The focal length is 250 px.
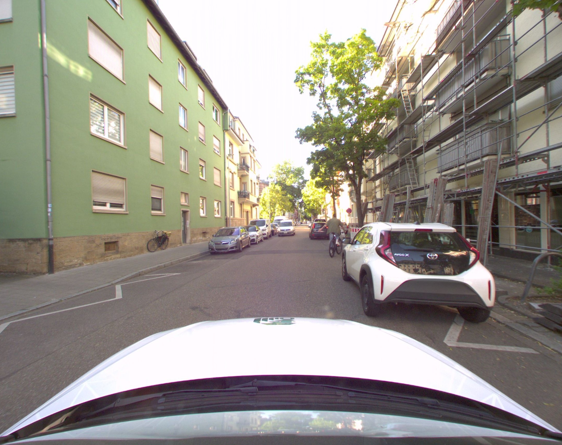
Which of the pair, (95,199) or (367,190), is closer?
(95,199)

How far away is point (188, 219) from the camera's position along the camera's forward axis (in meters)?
17.5

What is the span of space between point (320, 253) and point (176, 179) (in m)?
10.4

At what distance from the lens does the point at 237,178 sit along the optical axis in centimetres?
3066

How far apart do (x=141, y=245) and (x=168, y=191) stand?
397 centimetres

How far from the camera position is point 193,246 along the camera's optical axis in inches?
622

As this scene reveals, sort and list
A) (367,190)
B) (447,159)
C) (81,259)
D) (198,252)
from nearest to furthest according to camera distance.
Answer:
1. (81,259)
2. (447,159)
3. (198,252)
4. (367,190)

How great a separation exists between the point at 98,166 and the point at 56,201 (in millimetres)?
2300

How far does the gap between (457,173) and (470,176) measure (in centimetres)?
128

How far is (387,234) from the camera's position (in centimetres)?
410

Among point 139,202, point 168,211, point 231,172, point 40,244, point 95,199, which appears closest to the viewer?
point 40,244

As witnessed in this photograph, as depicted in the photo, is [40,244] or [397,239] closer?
[397,239]

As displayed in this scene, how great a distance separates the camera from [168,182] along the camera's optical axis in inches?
586

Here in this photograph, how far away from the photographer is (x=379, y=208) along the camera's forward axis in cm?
1825

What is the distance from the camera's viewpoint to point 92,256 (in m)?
9.30

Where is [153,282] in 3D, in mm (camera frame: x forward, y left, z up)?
(6943, 3643, -1670)

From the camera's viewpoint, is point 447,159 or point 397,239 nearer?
point 397,239

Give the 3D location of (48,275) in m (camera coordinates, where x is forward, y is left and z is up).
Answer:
(7.42, 7.20, -1.60)

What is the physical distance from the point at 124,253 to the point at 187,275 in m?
5.43

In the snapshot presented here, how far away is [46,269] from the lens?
24.8 feet

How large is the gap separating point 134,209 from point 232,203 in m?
17.3

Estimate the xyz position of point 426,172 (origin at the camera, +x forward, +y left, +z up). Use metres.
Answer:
(14.56, -8.16, 2.76)

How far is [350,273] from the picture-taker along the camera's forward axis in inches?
230
